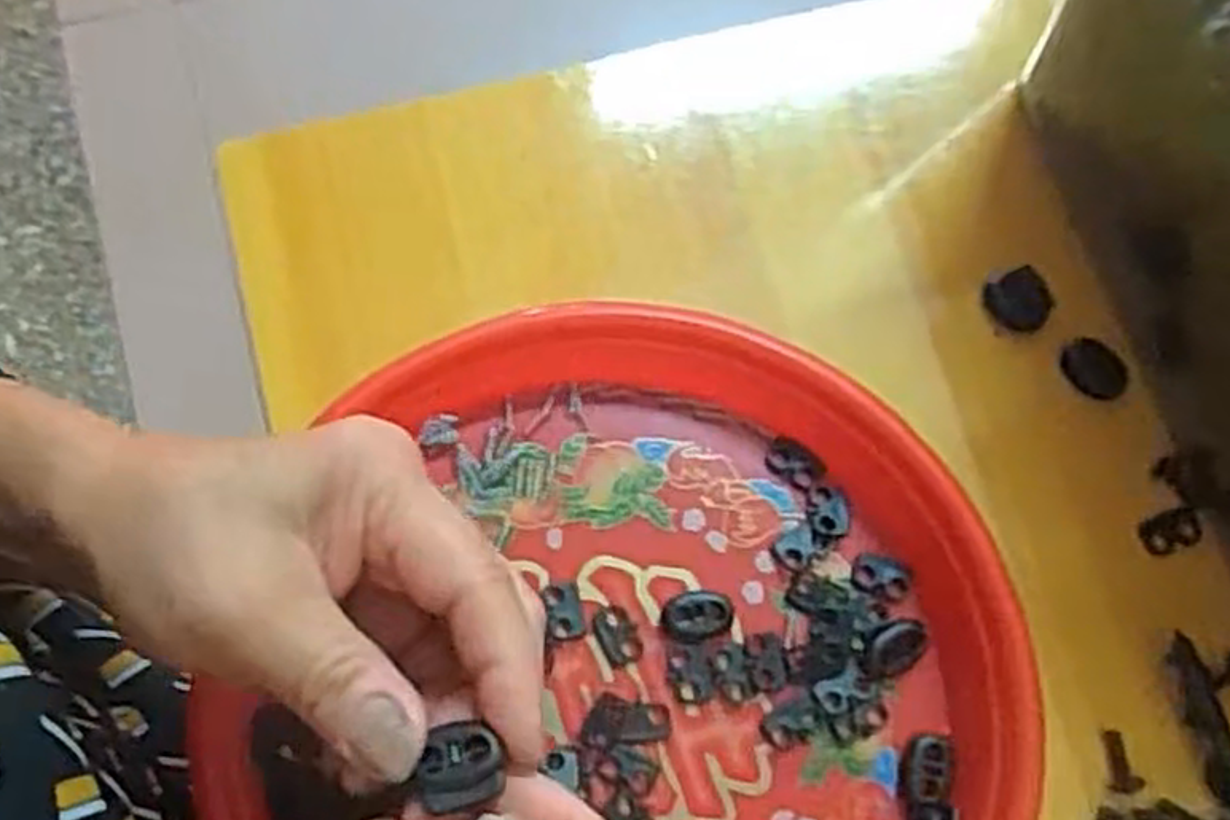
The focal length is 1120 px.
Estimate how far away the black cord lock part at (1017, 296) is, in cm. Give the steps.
Edge pixels: (980, 300), (1054, 300)
Physical size ~ 2.4 cm
Size in the image = 1054 - 980 = 74 px
Depth = focal length * physical size / size in the image = 1120 * 2.4 / 74 = 36.3 cm
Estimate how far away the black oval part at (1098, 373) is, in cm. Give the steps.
Edge pixels: (1059, 369), (1128, 369)
Physical size ~ 2.2 cm
Size in the image = 1128 - 1059 = 69 px
Depth = focal length * physical size / size in the image = 1120 * 2.2 / 69 = 35.7 cm
